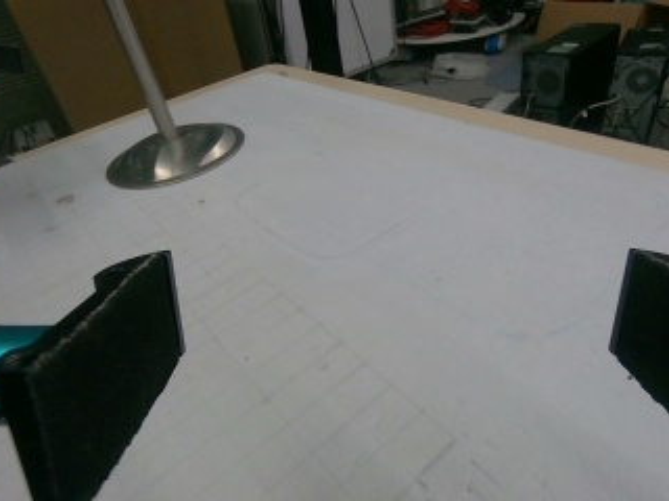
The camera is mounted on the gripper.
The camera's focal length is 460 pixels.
The real-world distance between the point at [575, 72] and the point at [241, 92] is approximately 50.7in.
Given the point at [38, 305] and the point at [630, 443], the farther one from the lens is the point at [38, 305].
The scene depth at the point at [636, 339] is 3.3in.
The picture puts the point at [617, 176] at a depth of 12.7in.
In the comparison between the point at [575, 72] and the point at [262, 117], the closer to the camera is the point at [262, 117].
The scene depth at the point at [241, 92] is 25.0in.
